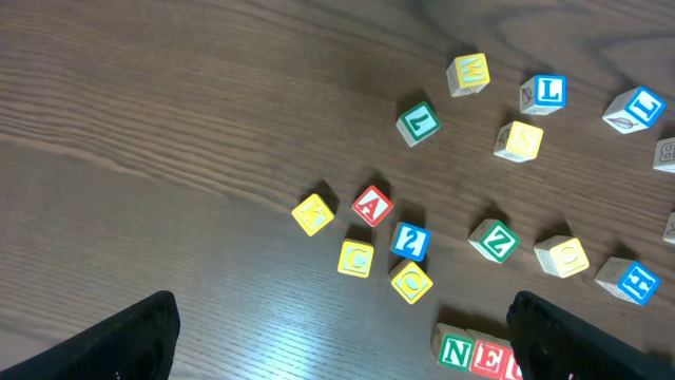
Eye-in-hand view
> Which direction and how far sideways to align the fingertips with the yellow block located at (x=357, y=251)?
Roughly 16 millimetres to the right for the yellow block located at (x=357, y=251).
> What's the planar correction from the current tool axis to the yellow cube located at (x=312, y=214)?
In the end effector's frame, pointing the fingers straight at the yellow cube located at (x=312, y=214) calls for a shift of 26 millimetres to the left and 92 millimetres down.
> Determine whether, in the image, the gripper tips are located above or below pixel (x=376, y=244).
The gripper tips appear below pixel (x=376, y=244) in the image.
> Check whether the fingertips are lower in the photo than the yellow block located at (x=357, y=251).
Yes.
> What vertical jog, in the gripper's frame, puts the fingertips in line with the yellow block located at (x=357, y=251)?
In gripper coordinates, the vertical correction needed to align with the yellow block located at (x=357, y=251) is 122 millimetres down.
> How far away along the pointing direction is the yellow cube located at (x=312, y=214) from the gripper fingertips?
Estimated 212 millimetres.
